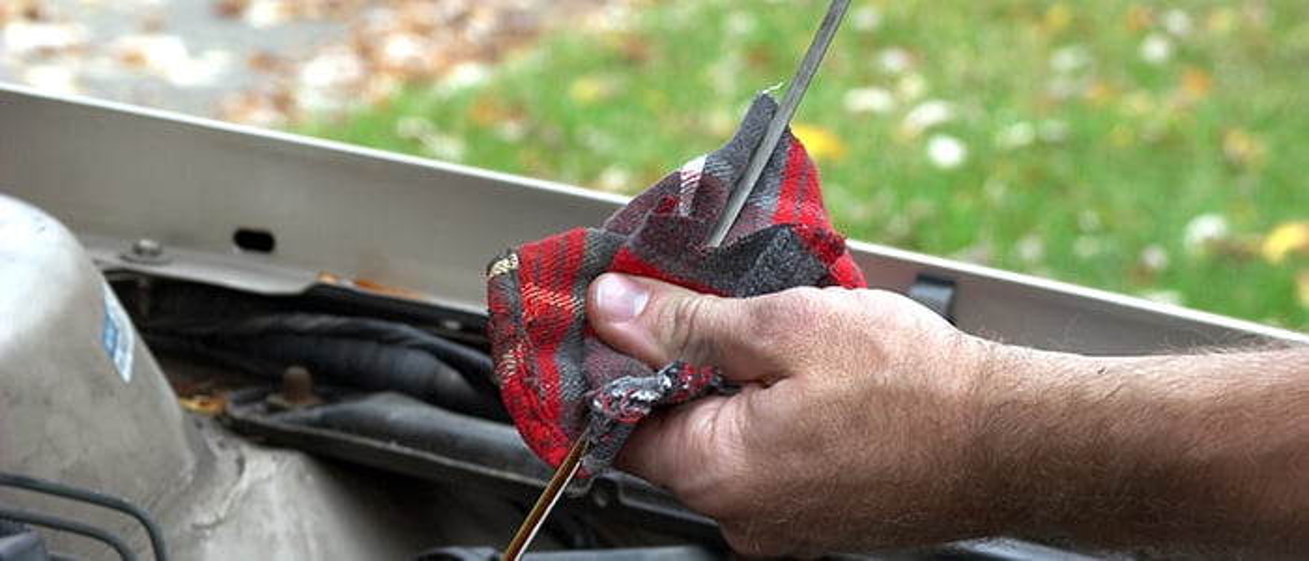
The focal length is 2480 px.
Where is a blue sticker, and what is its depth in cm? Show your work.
Position in the image: (118, 335)
Endpoints: (107, 285), (126, 380)
Size in the image = √((126 - 107)² + (380 - 285)²) = 97 px
True size ≈ 4.8 cm
Depth = focal length × true size / size in the image = 2480 × 4.8 / 97 = 122.7 cm
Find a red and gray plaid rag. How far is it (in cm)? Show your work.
Position in the image: (664, 251)
Endpoints: (507, 401), (814, 169)
Size in the image = √((814 - 507)² + (401 - 169)²) = 385 px
True size ≈ 16.5 cm
Depth = focal length × true size / size in the image = 2480 × 16.5 / 385 = 106.3 cm
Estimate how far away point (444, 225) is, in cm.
139.5
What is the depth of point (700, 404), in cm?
106.3
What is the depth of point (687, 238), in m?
1.064
